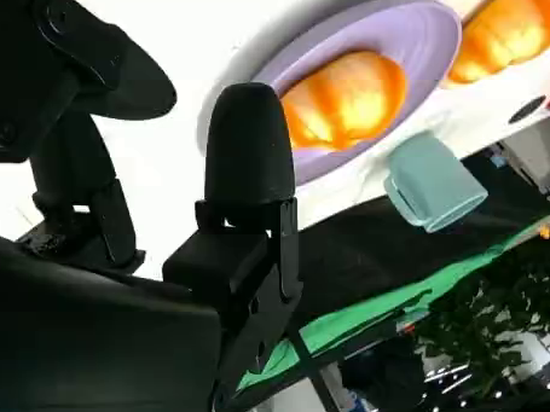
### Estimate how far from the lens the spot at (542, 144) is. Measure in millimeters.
2113

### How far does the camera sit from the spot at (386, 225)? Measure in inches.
40.7

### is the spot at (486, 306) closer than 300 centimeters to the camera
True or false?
False.

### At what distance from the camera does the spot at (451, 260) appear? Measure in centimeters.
106.5

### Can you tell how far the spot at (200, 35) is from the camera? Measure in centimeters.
24.4

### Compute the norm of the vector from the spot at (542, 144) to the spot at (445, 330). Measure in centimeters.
262.3

